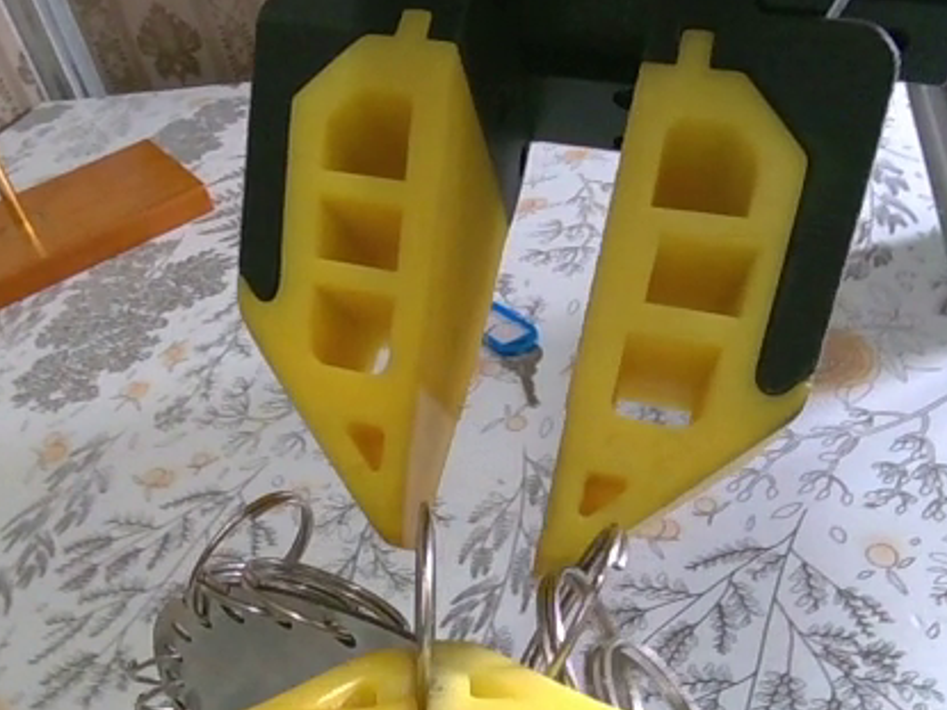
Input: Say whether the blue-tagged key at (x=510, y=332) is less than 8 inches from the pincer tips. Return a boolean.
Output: false
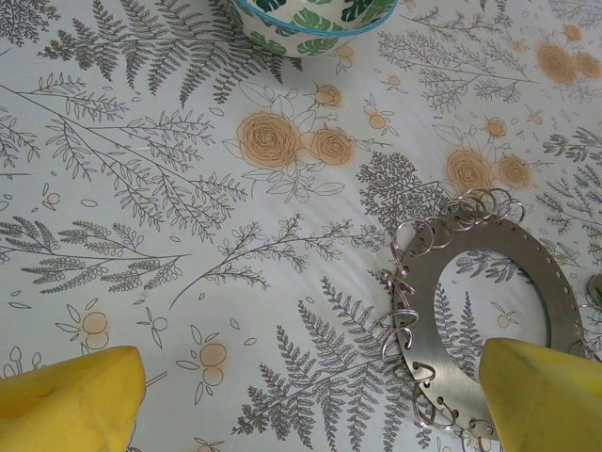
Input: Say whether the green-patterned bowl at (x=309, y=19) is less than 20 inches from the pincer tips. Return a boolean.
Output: true
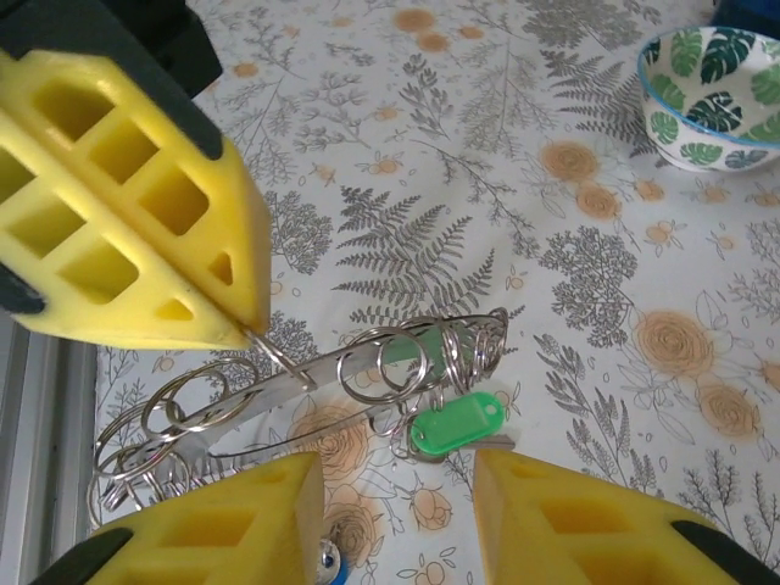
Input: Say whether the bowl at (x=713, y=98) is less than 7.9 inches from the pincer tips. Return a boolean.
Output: false
